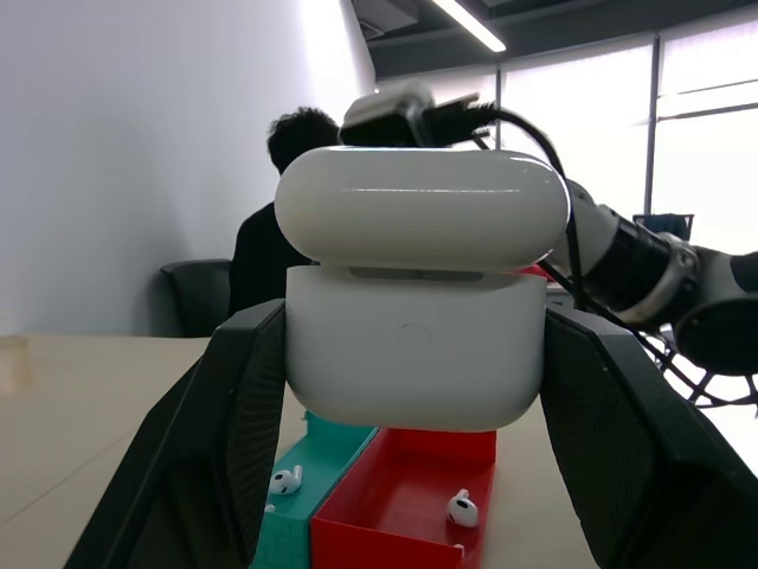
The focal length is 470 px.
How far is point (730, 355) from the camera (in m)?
0.296
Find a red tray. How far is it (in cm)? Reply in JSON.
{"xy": [383, 520], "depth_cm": 27.9}
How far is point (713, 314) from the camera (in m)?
0.295
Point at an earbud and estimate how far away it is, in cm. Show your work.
Location: (462, 510)
Endpoints: (447, 507), (476, 507)
Apparent span = 476 - 447 = 29 px
Actual span ≈ 1.7 cm
Depth = focal length * actual span / apparent span = 470 * 1.7 / 29 = 27.6 cm
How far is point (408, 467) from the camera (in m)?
0.341
